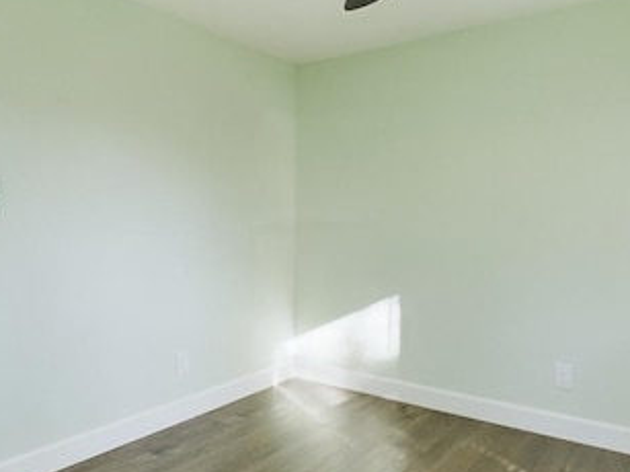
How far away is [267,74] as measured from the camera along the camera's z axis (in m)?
3.85

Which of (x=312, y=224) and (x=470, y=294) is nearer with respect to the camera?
(x=470, y=294)

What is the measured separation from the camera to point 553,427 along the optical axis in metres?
3.23

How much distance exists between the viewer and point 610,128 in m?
3.01

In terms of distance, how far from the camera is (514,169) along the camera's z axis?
3293 mm

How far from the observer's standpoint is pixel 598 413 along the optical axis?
10.2ft

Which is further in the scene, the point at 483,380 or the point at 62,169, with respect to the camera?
the point at 483,380

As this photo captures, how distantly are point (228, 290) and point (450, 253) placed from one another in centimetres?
148

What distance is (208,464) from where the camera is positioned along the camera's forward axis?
2.73m

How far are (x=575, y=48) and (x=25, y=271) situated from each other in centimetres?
315

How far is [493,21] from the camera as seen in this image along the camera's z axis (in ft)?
10.7

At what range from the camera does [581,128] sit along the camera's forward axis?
3089 millimetres

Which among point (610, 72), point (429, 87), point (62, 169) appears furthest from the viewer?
point (429, 87)

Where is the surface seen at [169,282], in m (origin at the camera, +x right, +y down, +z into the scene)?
(-0.90, 0.27, 3.17)

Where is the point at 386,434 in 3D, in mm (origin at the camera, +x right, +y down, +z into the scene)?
(391, 1128, 3196)

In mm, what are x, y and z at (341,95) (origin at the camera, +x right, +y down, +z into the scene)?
(176, -1056, 3925)

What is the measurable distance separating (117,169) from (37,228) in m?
0.55

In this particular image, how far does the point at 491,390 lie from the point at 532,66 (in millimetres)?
1962

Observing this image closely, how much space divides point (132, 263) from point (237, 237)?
2.87ft

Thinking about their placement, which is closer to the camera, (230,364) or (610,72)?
(610,72)

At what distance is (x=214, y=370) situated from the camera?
11.5 feet

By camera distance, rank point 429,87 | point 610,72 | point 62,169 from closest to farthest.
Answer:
point 62,169
point 610,72
point 429,87

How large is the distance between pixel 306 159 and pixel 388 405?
1856 mm
